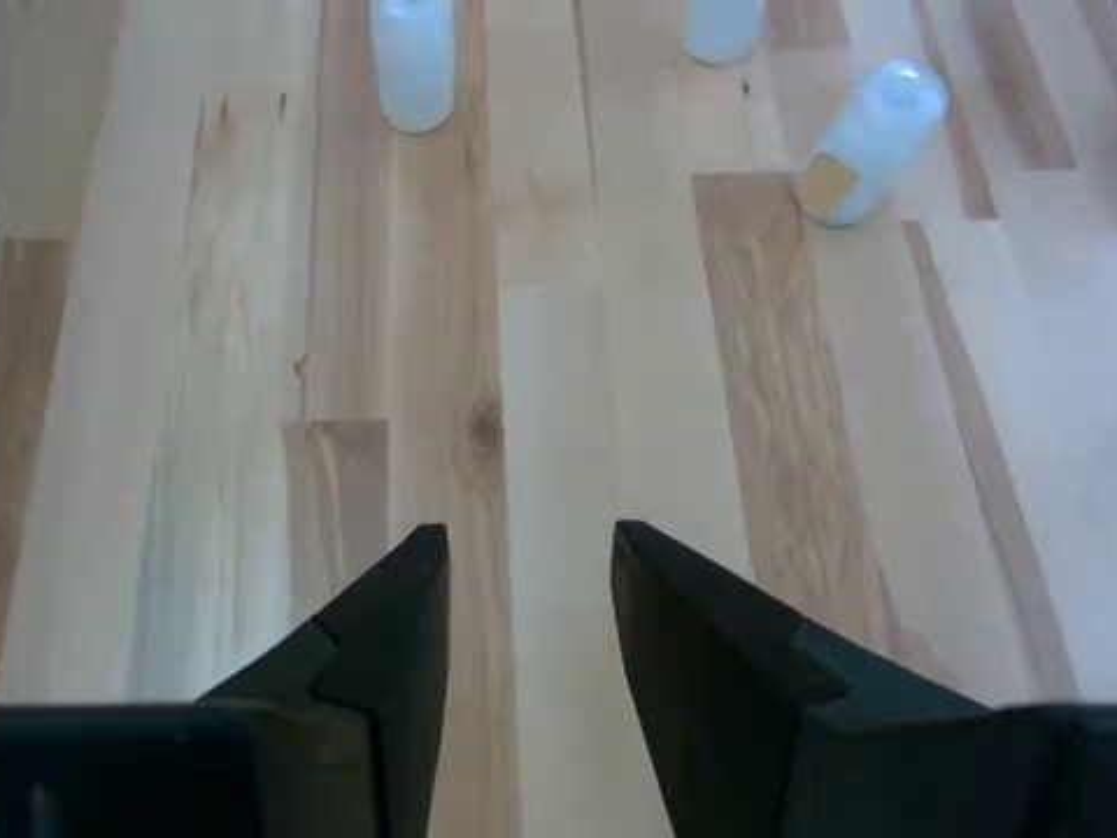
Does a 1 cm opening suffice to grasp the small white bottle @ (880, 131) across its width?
No
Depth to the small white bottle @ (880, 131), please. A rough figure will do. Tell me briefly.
In camera coordinates, the small white bottle @ (880, 131) has a depth of 28 cm.
